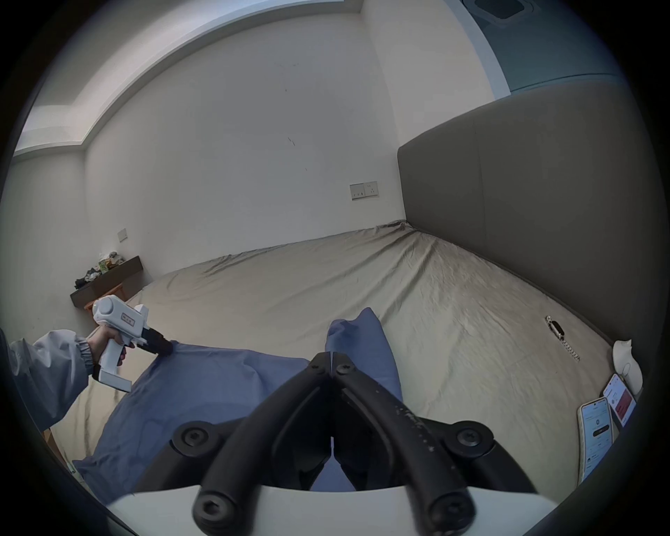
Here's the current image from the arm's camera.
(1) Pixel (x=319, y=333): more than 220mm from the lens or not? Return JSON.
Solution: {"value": true}
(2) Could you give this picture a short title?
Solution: Handheld grippers over a bed
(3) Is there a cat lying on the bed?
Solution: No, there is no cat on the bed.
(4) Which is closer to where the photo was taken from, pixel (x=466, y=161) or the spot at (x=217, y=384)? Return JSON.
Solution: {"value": "spot at (x=217, y=384)"}
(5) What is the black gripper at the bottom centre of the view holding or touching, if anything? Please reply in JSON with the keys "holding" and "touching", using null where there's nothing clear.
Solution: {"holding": null, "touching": "blue cloth"}
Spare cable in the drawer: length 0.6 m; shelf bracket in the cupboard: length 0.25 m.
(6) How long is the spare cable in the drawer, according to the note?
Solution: 0.6 m
